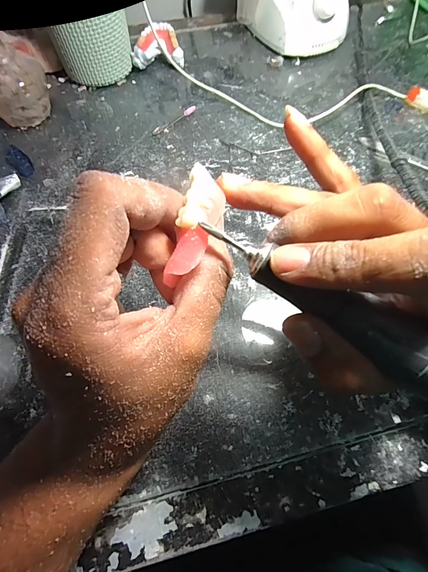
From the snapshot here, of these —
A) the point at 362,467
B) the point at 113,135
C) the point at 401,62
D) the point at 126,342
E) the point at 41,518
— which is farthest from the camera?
the point at 401,62

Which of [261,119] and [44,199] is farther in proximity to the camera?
[261,119]

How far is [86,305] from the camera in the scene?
0.093 m

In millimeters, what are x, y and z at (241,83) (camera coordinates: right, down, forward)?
(35, -258, 393)

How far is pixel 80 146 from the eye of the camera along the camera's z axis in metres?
0.343

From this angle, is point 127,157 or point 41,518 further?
point 127,157

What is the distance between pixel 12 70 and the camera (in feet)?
1.019

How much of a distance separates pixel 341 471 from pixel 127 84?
0.468 metres

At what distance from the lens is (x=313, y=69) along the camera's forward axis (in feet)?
1.334

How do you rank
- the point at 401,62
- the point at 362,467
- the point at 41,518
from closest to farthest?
1. the point at 41,518
2. the point at 362,467
3. the point at 401,62

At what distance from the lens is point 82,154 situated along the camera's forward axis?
33.7 cm

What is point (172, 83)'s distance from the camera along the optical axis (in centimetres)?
39.5

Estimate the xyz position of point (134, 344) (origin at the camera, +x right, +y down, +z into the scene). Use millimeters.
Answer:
(-29, 21, 110)

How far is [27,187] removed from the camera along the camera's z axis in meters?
0.315

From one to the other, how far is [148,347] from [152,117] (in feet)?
1.108

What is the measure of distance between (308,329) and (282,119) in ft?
1.091

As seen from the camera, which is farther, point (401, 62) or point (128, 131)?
point (401, 62)

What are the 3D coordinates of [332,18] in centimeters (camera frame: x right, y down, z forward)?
(15.0, -33.9, 38.9)

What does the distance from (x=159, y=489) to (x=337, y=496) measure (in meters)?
0.118

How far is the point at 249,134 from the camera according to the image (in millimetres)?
353

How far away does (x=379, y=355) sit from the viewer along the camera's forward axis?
117mm

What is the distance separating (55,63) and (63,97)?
0.053 meters

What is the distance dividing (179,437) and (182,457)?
0.013 m
